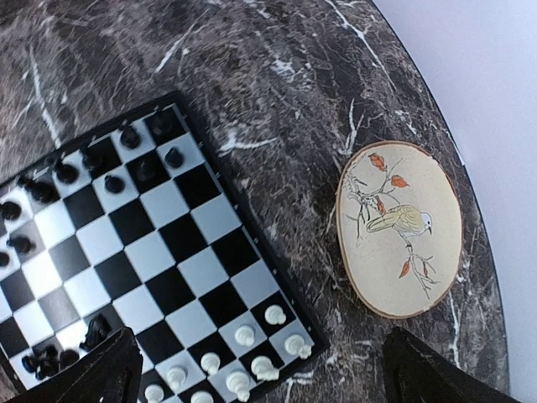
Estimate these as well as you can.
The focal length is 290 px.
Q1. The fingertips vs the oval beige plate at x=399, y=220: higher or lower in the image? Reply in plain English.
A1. In the image, the fingertips appear lower than the oval beige plate at x=399, y=220.

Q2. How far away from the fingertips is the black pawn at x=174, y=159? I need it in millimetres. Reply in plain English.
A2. Distance from the claw tips to the black pawn at x=174, y=159 is estimated at 181 mm.

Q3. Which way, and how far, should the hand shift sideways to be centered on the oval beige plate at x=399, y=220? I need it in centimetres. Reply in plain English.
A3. To line the gripper up with the oval beige plate at x=399, y=220, it needs to move 15.5 cm right.

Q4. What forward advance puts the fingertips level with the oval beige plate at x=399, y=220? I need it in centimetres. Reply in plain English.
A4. The oval beige plate at x=399, y=220 lies ahead of the gripper tips, along the gripper axis, by 19.8 cm.

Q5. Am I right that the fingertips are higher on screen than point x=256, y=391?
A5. Yes.

